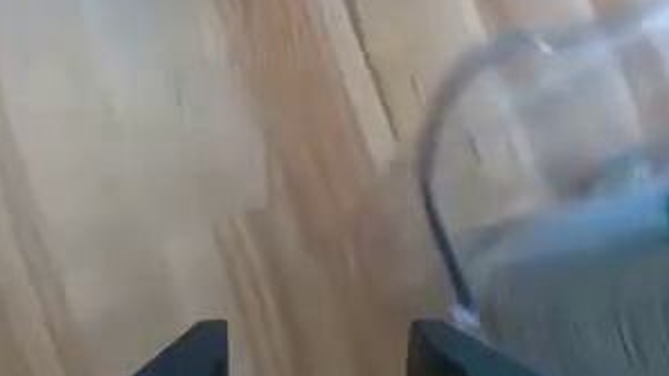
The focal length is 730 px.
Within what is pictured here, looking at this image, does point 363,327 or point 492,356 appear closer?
point 492,356

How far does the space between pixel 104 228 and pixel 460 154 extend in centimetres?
12.6

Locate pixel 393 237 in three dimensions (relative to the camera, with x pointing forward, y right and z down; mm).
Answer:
(255, 19, 17)

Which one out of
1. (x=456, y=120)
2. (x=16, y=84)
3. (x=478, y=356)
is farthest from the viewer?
(x=456, y=120)

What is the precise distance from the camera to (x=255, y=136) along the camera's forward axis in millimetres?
250

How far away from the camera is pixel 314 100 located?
0.842ft

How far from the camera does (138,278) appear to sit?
0.771 feet

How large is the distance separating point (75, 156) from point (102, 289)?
0.045m

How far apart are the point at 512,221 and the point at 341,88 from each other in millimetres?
76

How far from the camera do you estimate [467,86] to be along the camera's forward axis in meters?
0.269

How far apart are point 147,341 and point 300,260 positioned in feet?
0.189

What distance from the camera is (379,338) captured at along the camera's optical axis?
0.249 m

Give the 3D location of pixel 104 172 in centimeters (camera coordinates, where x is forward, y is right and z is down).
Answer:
(23.8, -7.7, -0.5)

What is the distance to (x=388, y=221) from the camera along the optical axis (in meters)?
0.256

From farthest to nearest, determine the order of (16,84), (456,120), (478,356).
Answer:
(456,120) > (16,84) > (478,356)

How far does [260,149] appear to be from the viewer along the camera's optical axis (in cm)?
25.0

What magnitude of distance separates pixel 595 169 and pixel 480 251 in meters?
0.053

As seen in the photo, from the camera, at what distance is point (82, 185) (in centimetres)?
23.6

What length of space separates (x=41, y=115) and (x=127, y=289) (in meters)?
0.065

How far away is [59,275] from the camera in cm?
23.0

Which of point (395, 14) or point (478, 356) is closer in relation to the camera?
point (478, 356)

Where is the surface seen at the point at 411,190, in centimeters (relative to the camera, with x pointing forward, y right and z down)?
(25.9, 2.6, 0.1)
